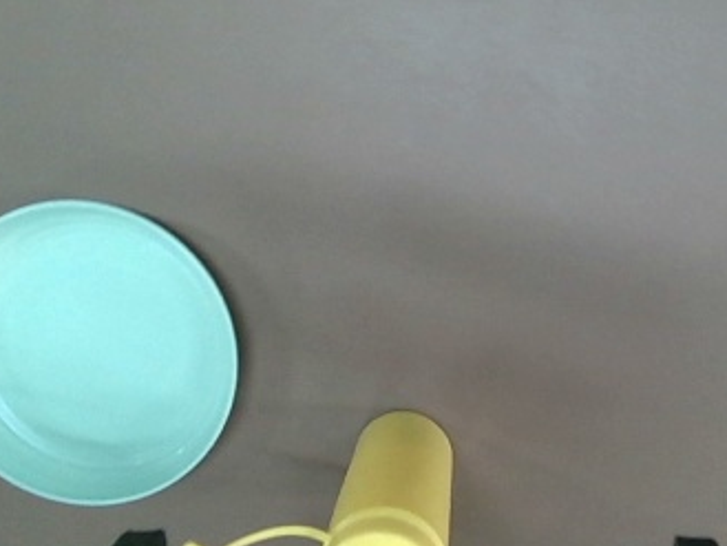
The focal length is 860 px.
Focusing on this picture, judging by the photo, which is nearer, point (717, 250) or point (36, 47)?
point (717, 250)

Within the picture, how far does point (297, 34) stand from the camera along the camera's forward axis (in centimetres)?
53.8

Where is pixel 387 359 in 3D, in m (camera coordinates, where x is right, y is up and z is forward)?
(0.017, -0.056, 0.567)

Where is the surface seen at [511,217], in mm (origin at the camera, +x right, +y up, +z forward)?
(94, 35, 537)

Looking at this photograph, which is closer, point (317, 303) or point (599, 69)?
point (599, 69)

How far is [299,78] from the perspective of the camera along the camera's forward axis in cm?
54.3

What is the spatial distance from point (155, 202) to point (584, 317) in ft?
0.937

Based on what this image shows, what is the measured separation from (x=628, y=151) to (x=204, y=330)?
0.294 meters

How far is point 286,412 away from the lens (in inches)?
23.00

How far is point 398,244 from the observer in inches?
21.71

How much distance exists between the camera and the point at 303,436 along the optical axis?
0.586 metres

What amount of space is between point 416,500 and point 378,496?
0.021 meters

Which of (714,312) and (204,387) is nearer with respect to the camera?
(714,312)

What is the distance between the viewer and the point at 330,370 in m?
0.574

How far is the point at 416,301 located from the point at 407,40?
0.541 ft

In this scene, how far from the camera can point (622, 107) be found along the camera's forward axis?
1.685 ft

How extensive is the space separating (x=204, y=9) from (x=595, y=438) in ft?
1.218

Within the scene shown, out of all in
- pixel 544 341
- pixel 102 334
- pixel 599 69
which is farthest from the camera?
pixel 102 334

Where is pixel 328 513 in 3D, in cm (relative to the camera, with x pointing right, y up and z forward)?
(-2.2, -16.3, 59.3)

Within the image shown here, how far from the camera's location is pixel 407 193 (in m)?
0.545

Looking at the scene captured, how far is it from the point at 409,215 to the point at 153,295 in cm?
17.3

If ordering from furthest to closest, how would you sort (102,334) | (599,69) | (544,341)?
(102,334), (544,341), (599,69)

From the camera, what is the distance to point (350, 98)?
54.0cm
